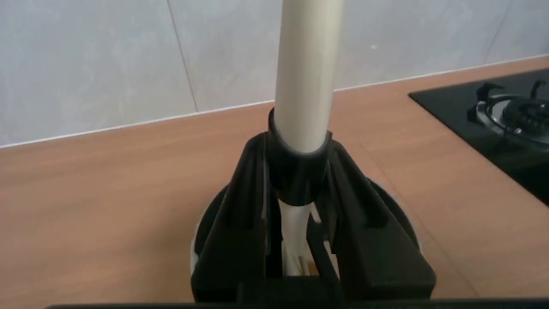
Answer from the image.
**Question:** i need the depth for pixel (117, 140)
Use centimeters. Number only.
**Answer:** 58.5

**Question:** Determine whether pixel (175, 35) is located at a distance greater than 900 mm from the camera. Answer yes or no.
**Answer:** no

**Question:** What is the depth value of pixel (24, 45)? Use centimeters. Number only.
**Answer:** 51.2

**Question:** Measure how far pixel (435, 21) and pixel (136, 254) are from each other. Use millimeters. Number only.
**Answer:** 829

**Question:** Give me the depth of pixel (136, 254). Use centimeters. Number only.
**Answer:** 37.9

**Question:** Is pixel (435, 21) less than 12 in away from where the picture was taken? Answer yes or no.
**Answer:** no

